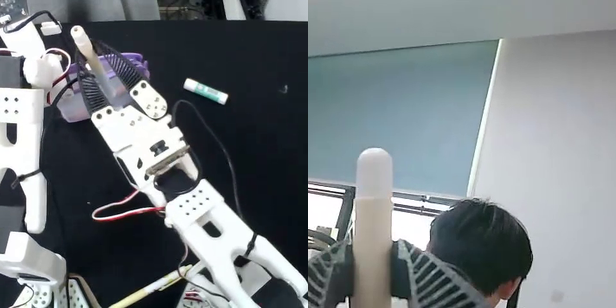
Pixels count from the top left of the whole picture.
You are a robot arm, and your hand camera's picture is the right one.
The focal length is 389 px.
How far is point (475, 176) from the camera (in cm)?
227.1
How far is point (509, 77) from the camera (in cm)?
238.6
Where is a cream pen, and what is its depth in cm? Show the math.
Location: (374, 203)
Edges: (355, 270), (388, 270)
Size in pixels = 388 - 355 = 33 px
Real size ≈ 1.2 cm
Depth = focal length * real size / size in pixels = 389 * 1.2 / 33 = 14.1 cm
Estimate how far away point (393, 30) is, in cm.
268.9
